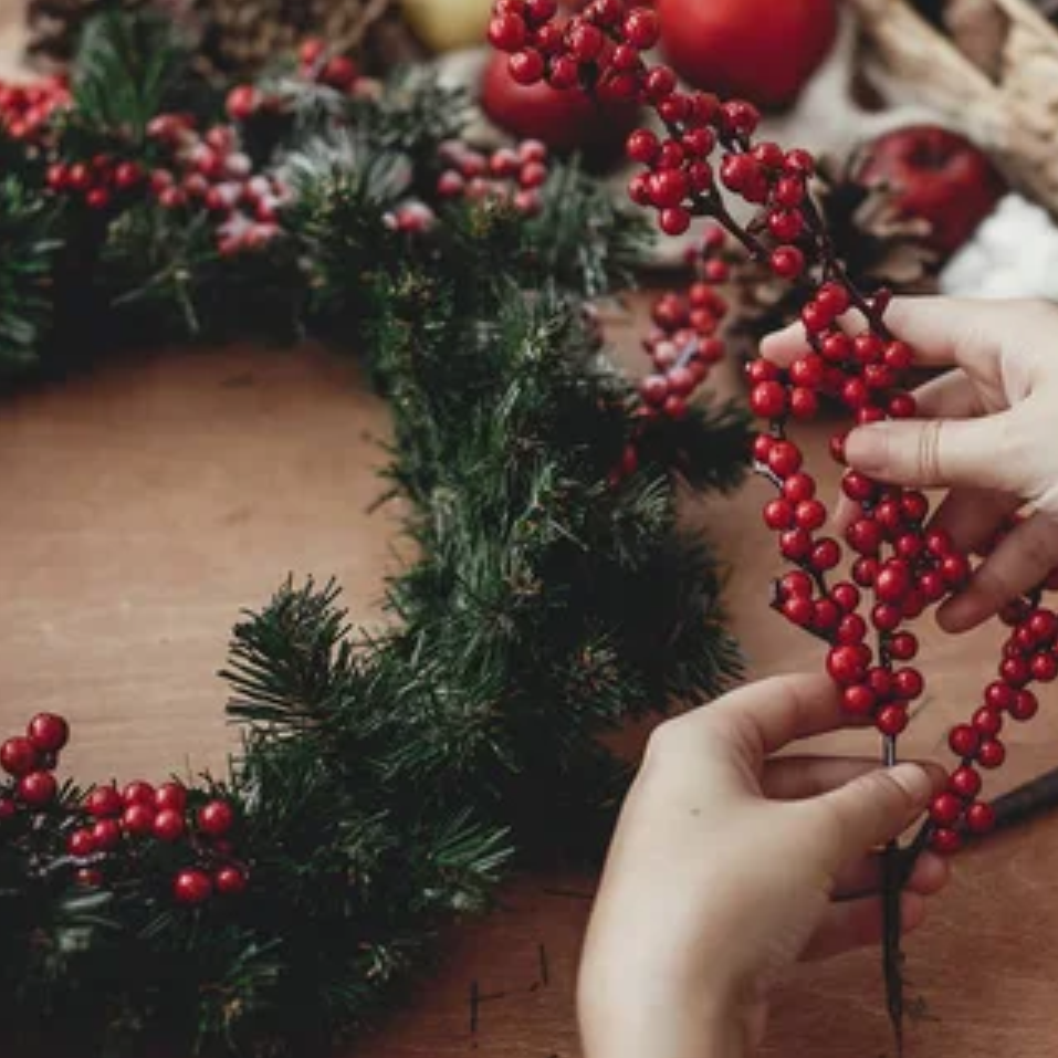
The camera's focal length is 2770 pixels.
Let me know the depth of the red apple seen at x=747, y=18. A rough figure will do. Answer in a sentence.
From the viewpoint of this photo, the red apple seen at x=747, y=18 is 1049 millimeters away.

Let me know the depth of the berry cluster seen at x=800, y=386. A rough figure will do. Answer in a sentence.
From the viewpoint of this photo, the berry cluster seen at x=800, y=386 is 807 millimeters away.

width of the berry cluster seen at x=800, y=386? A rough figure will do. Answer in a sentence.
To fit around the berry cluster seen at x=800, y=386, the fingers should spread 73 millimeters.

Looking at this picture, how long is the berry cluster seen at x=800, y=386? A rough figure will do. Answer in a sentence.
The overall length of the berry cluster seen at x=800, y=386 works out to 266 millimeters.

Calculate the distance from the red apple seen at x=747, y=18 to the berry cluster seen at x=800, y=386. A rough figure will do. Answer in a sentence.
The estimated distance from the berry cluster seen at x=800, y=386 to the red apple seen at x=747, y=18 is 284 millimeters.

